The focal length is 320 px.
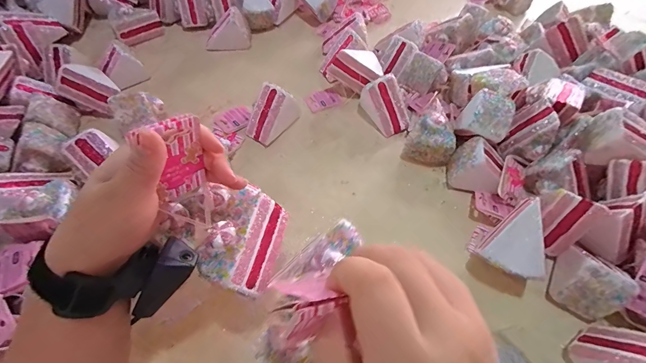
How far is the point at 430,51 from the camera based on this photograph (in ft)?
2.074

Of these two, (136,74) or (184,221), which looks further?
(136,74)

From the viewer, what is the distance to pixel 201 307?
368 millimetres

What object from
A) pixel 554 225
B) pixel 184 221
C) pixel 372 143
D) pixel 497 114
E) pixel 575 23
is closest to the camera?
pixel 184 221

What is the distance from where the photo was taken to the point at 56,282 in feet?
0.683

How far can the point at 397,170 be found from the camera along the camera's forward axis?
483mm

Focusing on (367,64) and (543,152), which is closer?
(543,152)

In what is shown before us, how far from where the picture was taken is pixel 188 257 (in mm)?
262

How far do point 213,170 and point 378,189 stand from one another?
272 mm

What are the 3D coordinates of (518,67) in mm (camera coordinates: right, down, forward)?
(338, -197, 549)

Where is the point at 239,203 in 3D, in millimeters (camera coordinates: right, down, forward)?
(-83, 22, 315)

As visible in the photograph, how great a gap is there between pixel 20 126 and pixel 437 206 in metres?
0.589

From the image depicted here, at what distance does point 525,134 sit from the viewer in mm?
446

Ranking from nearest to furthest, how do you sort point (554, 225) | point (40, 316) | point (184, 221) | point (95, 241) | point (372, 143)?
point (95, 241)
point (40, 316)
point (184, 221)
point (554, 225)
point (372, 143)

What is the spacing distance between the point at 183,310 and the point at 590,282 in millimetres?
447

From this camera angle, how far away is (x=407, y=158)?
1.627 feet

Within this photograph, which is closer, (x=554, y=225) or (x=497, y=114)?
(x=554, y=225)

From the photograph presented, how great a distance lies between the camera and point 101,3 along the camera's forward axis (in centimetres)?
66.8

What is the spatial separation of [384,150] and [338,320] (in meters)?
0.379

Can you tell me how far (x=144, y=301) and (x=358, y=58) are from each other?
0.447 metres

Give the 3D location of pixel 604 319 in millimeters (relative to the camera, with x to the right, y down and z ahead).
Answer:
(311, 152, 350)

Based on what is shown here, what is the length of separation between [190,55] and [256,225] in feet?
1.637

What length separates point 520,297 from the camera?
1.246 ft
